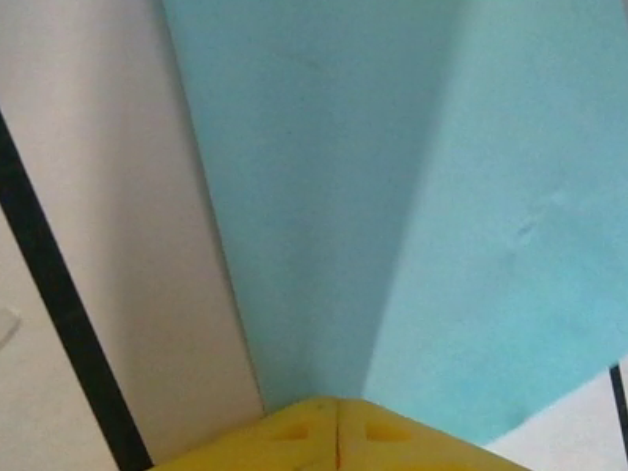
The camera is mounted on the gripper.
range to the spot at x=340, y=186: 0.095 m
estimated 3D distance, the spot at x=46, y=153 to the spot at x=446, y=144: 0.065 m
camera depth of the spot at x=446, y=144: 0.107 m
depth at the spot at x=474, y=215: 0.112 m
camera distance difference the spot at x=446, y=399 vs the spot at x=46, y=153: 0.040 m
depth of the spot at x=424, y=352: 0.108 m
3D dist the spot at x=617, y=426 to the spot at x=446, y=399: 0.059 m
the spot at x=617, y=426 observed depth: 0.145 m
